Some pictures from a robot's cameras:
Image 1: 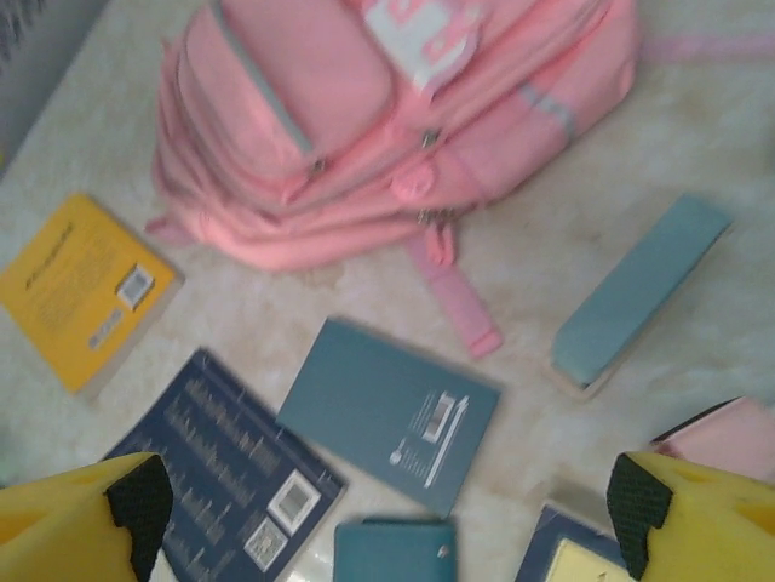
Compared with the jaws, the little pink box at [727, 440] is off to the right.
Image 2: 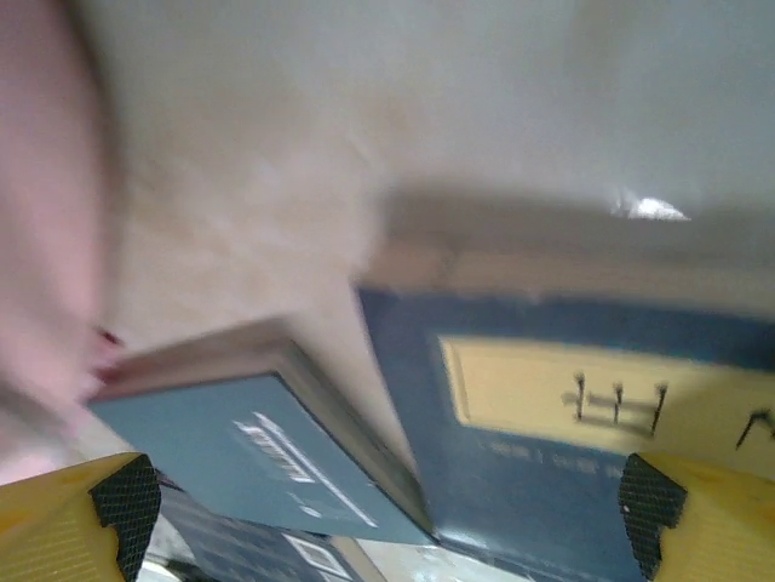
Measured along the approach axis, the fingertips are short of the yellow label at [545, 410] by 0.8 cm.
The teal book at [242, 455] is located 10.4 cm from the end effector's fingertips.
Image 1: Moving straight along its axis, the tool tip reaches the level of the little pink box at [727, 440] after 11.7 cm.
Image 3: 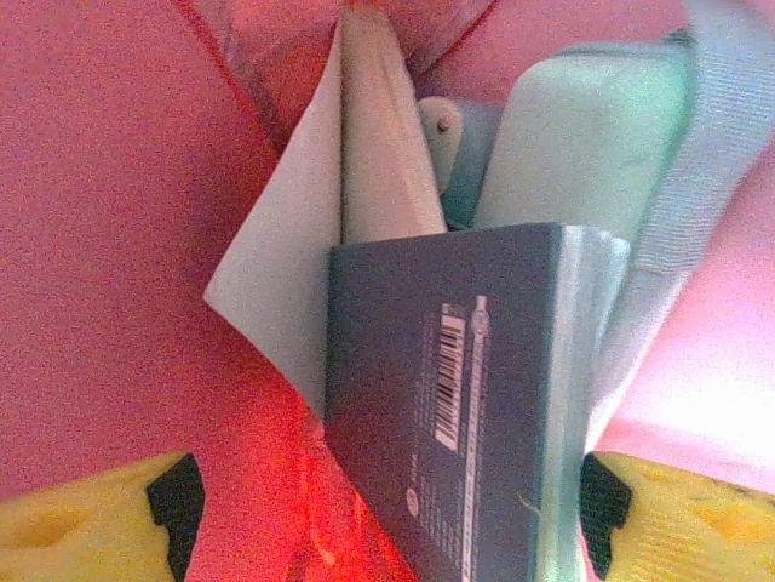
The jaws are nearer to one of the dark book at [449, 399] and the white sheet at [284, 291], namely the dark book.
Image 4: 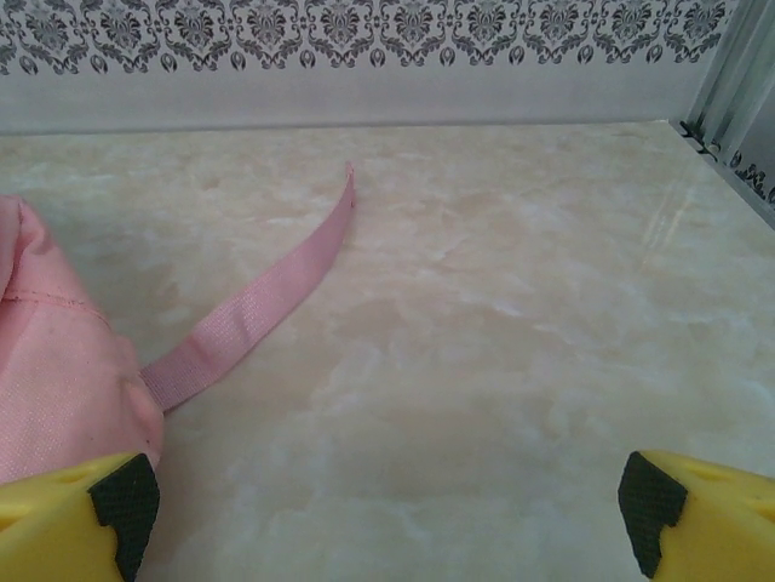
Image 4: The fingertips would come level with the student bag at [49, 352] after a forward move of 5.5 cm.
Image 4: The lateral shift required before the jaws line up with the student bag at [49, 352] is 10.5 cm to the left.
